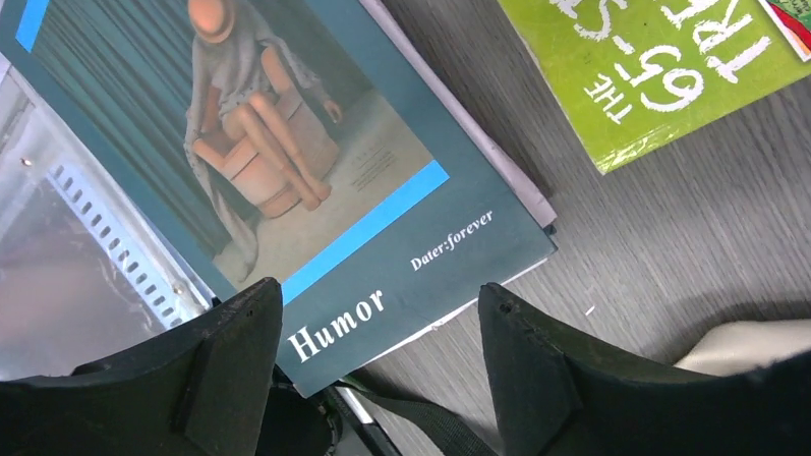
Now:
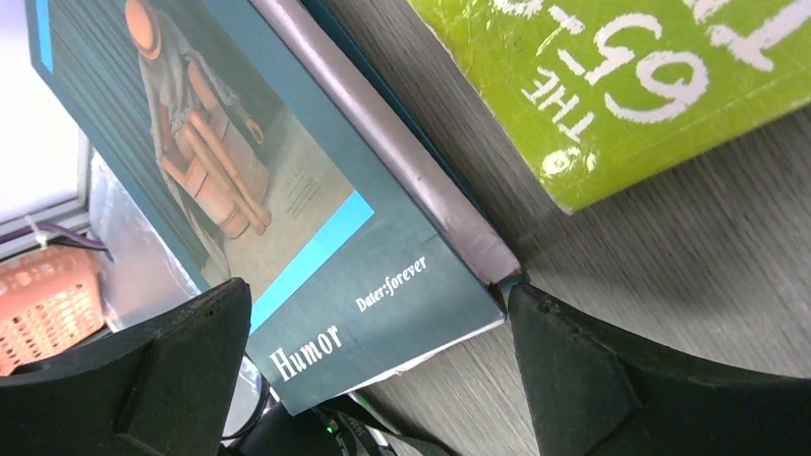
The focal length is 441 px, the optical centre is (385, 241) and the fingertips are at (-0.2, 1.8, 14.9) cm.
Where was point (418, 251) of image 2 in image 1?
[487, 207]
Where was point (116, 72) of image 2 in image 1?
[151, 54]
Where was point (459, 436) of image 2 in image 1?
[455, 390]
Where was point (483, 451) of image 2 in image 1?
[479, 399]
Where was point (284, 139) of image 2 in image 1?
[366, 118]
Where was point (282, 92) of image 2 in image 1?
[374, 76]
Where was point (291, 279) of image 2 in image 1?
[338, 251]
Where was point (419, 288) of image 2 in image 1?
[480, 239]
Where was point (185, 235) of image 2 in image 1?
[201, 221]
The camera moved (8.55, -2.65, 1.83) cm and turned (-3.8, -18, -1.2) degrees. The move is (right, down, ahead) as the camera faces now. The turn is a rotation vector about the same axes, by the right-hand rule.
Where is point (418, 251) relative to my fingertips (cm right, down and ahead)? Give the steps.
Same point in image 1: (487, 207)
Lens distortion: small
With the camera's turn undone = (487, 207) rotated by (3.8, 18, 1.2) degrees = (653, 174)
Parallax in x = 653 − 418 = 235 px
Pixels from centre = 653 − 385 = 268 px
Depth = (focal length × move right − pixels from centre × move ahead) ÷ parallax = (441 × 8.55 − 268 × 1.83) ÷ 235 = (3770.55 − 490.44) ÷ 235 = 3280.11 ÷ 235 = 14.0 cm
Right of the camera = (x − centre x) × depth ÷ focal length = (418 − 385) × 14.0 ÷ 441 = 1.0 cm
Down from the camera = (y − centre y) × depth ÷ focal length = (251 − 241) × 14.0 ÷ 441 = 0.3 cm
From the fingertips = (right, down, depth) − fingertips = (1.0, 0.3, 14.0) − (-0.2, 1.8, 14.9) = (1.2, -1.5, -0.9) cm
Is that point where the fingertips would close? maybe
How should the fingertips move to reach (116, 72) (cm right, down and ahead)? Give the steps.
Same point in image 1: (151, 54)
Lens distortion: small
With the camera's turn undone = (151, 54) rotated by (3.8, 18, 1.2) degrees = (307, 37)
Parallax in x = 307 − 116 = 191 px
Pixels from centre = 307 − 385 = -78 px
Depth = (focal length × move right − pixels from centre × move ahead) ÷ parallax = (441 × 8.55 − (-78) × 1.83) ÷ 191 = (3770.55 − (-142.74)) ÷ 191 = 3913.29 ÷ 191 = 20.5 cm
Right of the camera ≈ -12.7 cm
Down from the camera ≈ -7.9 cm
From the fingertips = (right, down, depth) − fingertips = (-12.7, -7.9, 20.5) − (-0.2, 1.8, 14.9) = (-12.5, -9.7, 5.6) cm
Is that point where the fingertips would close? no
